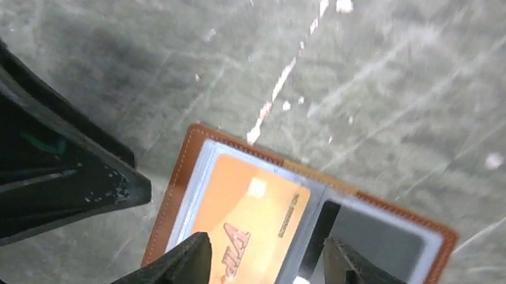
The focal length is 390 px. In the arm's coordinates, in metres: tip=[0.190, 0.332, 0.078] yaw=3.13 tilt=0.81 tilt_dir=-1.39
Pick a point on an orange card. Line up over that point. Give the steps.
Orange card: at (251, 210)
Where the gripper would land: (300, 214)
Error right in the image ~ -0.028 m
Error up in the image ~ 0.002 m
Image right, in the arm's axes = (cos(yaw), sin(yaw)) = (cos(3.13), sin(3.13)) = (-1.000, 0.012)
Image up, in the arm's axes = (-sin(yaw), cos(yaw)) = (-0.012, -1.000)
Move = error right * image right + error up * image up = -0.028 * (-1.000, 0.012) + 0.002 * (-0.012, -1.000) = (0.028, -0.002) m
Goal = tip + move = (0.190, 0.332) + (0.028, -0.002) = (0.218, 0.330) m
Length of the move = sqrt(0.028**2 + (-0.002)**2) = 0.028 m
Lined up before moving (within 0.02 m)? 0.028 >= 0.02, so no
